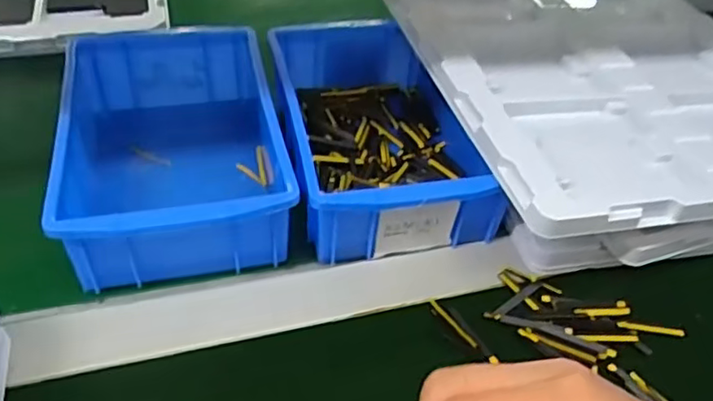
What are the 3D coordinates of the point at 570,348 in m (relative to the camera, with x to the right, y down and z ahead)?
(0.120, 0.083, 0.349)

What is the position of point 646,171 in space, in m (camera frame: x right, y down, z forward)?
(0.183, -0.019, 0.392)

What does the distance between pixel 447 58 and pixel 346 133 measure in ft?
0.306

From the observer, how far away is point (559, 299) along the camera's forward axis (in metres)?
0.376

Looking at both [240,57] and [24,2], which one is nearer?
[240,57]

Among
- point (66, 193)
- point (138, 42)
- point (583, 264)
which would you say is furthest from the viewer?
point (138, 42)

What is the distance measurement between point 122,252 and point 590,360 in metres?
0.267

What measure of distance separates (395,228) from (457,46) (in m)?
0.161

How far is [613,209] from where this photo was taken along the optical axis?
343 mm

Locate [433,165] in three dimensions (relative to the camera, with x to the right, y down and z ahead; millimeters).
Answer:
(57, -26, 458)

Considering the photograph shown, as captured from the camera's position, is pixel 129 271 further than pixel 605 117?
No

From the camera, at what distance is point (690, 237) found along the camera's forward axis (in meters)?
0.393

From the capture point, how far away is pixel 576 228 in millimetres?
335

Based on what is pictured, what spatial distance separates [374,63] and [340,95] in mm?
40

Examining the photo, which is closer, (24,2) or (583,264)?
(583,264)

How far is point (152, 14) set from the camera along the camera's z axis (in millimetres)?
583

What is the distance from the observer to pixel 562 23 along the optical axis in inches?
20.40

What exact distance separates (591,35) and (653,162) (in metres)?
0.157

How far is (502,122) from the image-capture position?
39.1cm

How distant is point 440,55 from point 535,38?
0.337 ft

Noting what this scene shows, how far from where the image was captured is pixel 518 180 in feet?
1.163

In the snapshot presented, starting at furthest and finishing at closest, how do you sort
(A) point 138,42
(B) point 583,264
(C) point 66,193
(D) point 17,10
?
(D) point 17,10, (A) point 138,42, (B) point 583,264, (C) point 66,193

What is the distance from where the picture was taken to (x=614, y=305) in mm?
370
